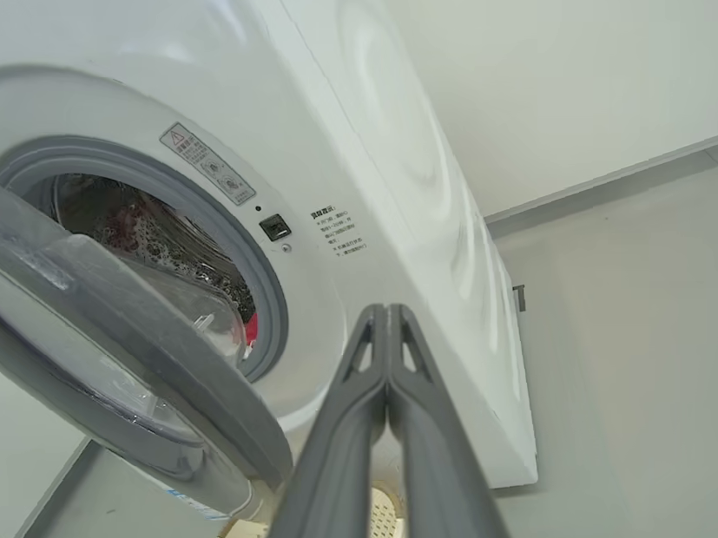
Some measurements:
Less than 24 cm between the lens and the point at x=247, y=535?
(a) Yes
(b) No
(b) No

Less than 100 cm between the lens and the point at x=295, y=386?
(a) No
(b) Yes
(b) Yes

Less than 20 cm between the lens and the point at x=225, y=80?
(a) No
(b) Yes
(a) No

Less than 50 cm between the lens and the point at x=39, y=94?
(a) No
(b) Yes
(b) Yes

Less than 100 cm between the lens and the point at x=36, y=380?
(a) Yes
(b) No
(a) Yes

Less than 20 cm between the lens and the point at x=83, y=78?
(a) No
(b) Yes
(a) No

